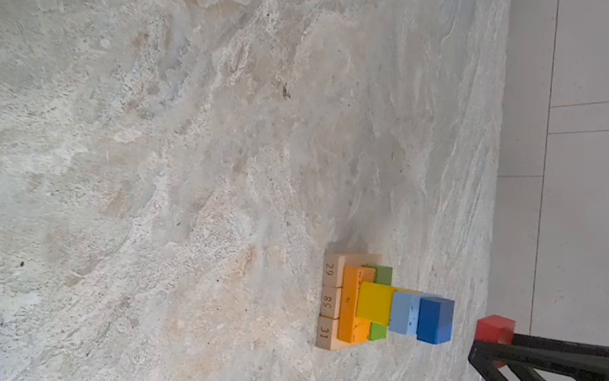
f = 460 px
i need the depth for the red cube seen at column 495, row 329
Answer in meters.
Approx. 0.336 metres.
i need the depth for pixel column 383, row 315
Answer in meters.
Approx. 0.368 metres.
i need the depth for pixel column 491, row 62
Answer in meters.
Approx. 0.725 metres.
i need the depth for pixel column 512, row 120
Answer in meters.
Approx. 0.822 metres.
